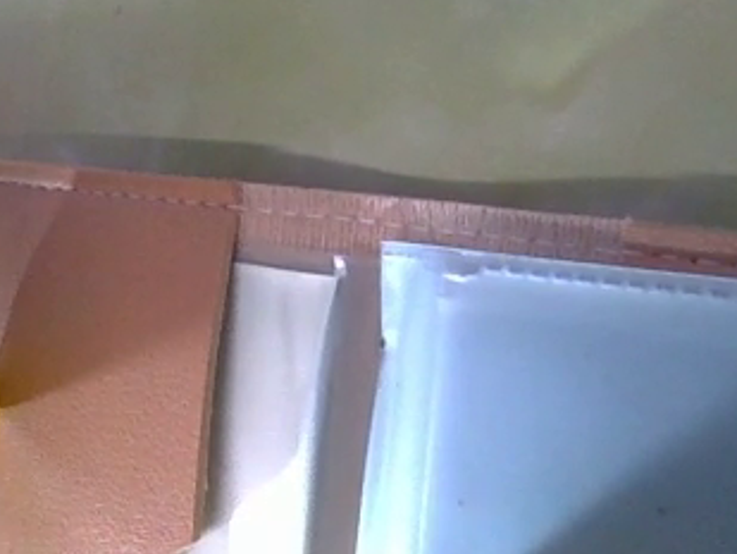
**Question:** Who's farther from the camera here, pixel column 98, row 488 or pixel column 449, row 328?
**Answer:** Pixel column 98, row 488.

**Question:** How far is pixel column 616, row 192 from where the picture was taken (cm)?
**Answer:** 8.8 centimetres.

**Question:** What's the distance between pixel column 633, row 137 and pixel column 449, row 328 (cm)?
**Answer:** 2.5 centimetres.

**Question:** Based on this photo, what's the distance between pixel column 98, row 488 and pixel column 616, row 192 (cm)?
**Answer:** 7.7 centimetres.

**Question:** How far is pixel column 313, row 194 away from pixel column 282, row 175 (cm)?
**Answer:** 0.6 centimetres.

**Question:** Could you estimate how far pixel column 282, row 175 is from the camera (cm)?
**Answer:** 10.8 centimetres.

